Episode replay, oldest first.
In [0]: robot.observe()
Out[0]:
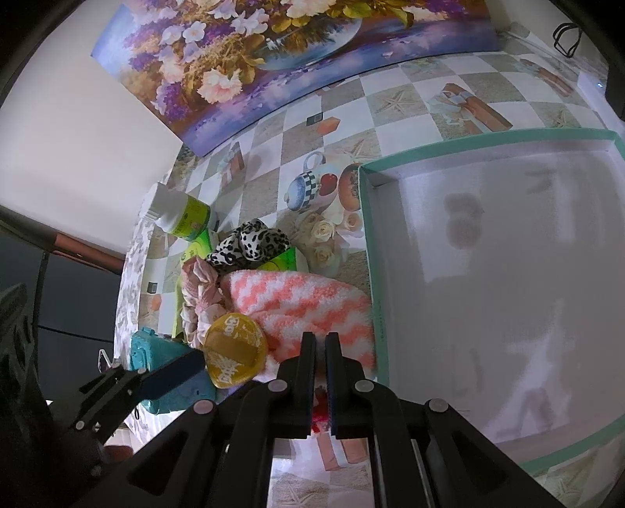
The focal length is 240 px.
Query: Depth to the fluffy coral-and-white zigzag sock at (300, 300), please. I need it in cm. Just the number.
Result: 15.8
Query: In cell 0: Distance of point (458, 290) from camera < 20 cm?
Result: Yes.
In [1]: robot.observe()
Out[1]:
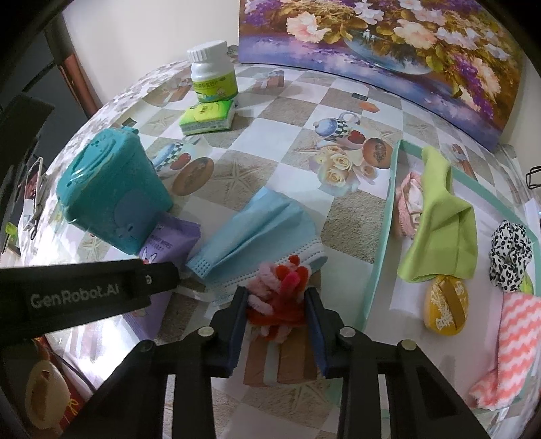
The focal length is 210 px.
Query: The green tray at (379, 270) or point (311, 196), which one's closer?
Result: green tray at (379, 270)
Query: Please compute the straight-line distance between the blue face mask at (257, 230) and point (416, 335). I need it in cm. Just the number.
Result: 14.7
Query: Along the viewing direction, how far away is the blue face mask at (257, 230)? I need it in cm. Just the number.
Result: 14.3
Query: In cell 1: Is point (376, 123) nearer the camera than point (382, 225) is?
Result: No.
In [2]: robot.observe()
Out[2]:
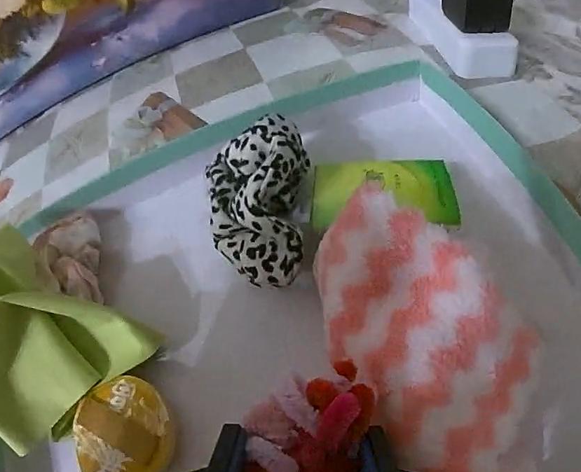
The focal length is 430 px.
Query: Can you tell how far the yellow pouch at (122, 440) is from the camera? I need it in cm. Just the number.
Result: 15.0
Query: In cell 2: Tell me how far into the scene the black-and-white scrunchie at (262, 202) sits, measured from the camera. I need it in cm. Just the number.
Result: 16.5
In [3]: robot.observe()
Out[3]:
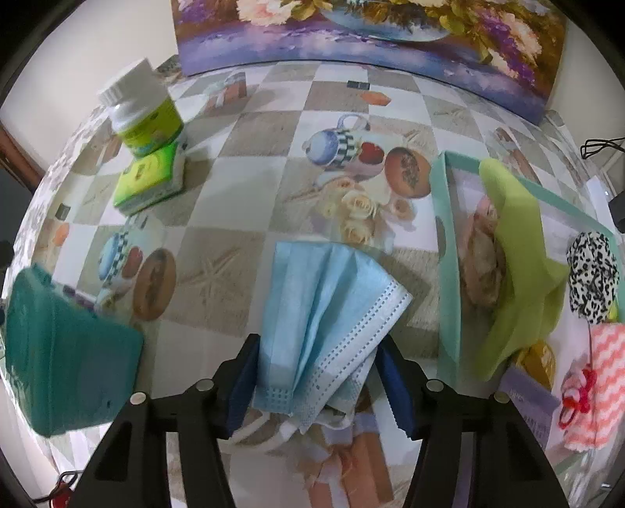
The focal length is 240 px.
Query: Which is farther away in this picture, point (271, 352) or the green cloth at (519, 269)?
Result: point (271, 352)
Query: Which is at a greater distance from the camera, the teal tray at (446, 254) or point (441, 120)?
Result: point (441, 120)
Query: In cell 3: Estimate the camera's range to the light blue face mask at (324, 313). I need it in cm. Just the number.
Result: 10.7
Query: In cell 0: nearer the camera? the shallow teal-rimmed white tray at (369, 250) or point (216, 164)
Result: shallow teal-rimmed white tray at (369, 250)
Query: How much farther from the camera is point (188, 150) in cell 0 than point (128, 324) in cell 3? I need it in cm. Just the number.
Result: 31.8
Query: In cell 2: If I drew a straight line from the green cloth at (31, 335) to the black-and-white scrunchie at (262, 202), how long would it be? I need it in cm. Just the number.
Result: 11.9
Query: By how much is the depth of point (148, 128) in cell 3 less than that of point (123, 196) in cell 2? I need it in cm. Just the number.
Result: 11.1
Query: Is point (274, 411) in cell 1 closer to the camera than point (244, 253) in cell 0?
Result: Yes.
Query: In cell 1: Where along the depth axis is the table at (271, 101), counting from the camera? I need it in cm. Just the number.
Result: 24.8
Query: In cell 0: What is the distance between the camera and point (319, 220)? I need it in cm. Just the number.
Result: 22.0
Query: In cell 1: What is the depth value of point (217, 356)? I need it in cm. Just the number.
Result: 6.6
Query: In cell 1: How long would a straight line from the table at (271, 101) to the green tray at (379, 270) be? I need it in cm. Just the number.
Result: 25.9
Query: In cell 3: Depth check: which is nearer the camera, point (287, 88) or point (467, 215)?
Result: point (467, 215)
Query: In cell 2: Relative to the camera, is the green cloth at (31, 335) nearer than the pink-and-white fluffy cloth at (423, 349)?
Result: No.
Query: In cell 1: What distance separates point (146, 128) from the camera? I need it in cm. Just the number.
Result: 24.5
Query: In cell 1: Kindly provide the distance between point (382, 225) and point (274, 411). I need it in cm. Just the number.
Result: 16.7
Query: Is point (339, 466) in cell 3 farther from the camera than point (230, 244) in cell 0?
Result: No.
